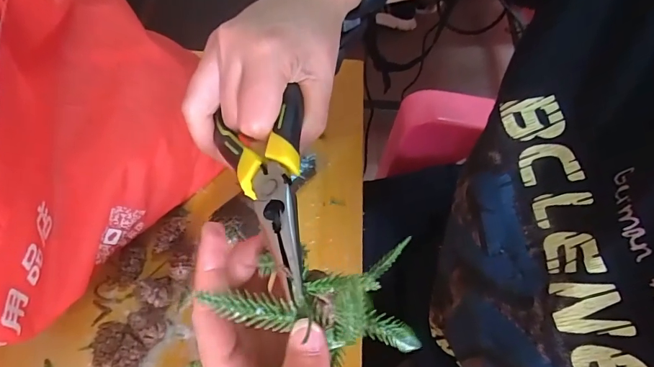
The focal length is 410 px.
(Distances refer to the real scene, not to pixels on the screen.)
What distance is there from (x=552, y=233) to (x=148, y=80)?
0.33m

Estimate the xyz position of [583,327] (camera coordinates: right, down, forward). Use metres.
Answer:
(0.118, 0.066, 0.190)

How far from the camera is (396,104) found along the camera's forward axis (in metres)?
0.97

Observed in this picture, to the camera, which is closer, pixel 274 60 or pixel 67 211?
pixel 274 60

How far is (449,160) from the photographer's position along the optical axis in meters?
0.53

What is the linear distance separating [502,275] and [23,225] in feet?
0.93

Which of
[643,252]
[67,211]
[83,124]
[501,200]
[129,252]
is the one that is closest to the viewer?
[643,252]

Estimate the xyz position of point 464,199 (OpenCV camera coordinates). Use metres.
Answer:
(0.088, 0.010, 0.266)

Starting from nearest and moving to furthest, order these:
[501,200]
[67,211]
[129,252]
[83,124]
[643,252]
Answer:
1. [643,252]
2. [501,200]
3. [67,211]
4. [83,124]
5. [129,252]

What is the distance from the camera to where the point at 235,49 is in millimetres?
213

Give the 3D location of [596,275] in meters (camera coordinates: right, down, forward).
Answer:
(0.123, 0.042, 0.188)

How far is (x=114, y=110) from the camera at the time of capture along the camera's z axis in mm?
339

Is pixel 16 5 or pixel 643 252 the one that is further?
pixel 16 5

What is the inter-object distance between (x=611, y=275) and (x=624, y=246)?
0.01 m

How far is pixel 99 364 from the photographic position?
333 millimetres

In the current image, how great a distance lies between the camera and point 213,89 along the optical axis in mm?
236

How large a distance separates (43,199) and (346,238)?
25.2 cm

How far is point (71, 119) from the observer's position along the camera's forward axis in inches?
12.57

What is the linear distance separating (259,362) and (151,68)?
286 millimetres

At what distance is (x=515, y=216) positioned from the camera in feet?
0.76

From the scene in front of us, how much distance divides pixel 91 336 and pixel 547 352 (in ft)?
1.15

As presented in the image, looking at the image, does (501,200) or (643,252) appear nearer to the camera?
(643,252)

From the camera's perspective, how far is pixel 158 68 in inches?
14.58
